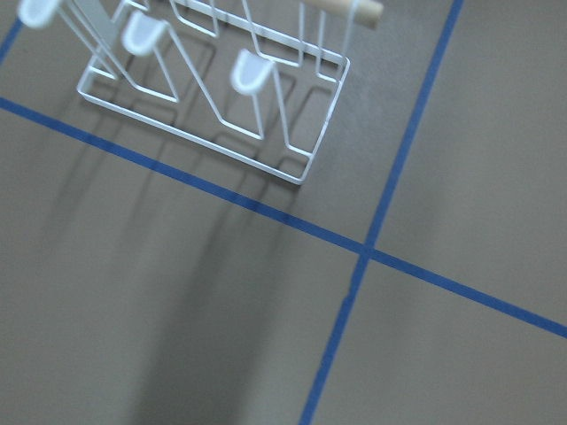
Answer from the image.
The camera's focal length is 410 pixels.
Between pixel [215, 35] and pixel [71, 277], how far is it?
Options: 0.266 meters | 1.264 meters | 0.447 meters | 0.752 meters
0.266 meters
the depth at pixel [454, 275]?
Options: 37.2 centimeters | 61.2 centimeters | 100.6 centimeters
37.2 centimeters
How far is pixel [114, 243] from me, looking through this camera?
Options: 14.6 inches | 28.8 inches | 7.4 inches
14.6 inches
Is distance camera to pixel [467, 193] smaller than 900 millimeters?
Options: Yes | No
Yes
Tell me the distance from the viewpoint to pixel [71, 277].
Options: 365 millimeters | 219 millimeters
365 millimeters
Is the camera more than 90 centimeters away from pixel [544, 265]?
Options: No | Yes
No
